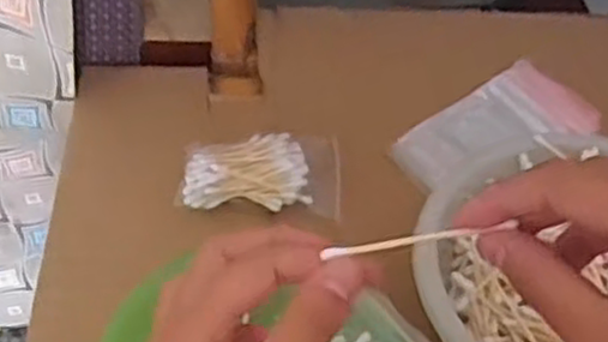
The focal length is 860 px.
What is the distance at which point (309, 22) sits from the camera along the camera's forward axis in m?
0.69

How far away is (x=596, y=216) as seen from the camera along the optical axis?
0.843 ft

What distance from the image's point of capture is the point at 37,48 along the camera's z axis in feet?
2.00

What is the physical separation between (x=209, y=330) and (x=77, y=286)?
22.9 cm

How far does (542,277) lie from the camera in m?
0.28

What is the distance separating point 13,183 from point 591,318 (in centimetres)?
62.5

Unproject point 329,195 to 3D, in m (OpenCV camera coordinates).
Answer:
(0.016, 0.016, 0.566)

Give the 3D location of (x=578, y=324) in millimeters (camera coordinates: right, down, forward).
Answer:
(83, 47, 263)

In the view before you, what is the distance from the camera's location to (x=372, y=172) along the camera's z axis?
586 mm

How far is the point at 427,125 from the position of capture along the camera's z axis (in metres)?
0.62

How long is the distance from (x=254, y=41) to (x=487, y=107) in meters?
0.19

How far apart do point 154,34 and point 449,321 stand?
367 mm

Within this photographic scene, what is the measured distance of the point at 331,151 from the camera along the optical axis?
589 mm

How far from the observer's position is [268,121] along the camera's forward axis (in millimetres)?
645

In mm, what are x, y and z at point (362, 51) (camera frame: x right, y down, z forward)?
(46, -94, 692)

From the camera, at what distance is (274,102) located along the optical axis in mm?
659
